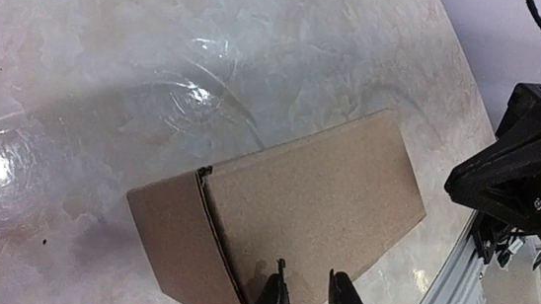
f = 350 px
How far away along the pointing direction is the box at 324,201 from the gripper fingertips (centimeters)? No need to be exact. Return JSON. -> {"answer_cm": 4}
